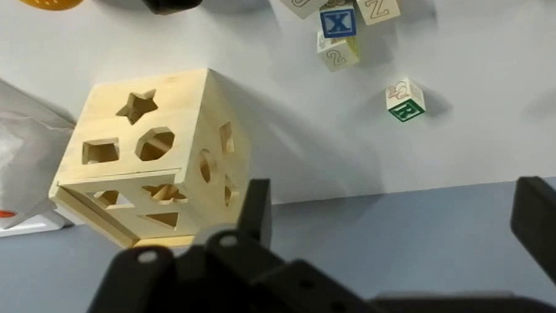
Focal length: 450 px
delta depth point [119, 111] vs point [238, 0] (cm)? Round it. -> 8
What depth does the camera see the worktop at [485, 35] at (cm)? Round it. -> 41
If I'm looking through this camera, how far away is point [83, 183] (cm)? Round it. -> 44
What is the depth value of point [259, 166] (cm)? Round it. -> 64
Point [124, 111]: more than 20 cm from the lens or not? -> yes
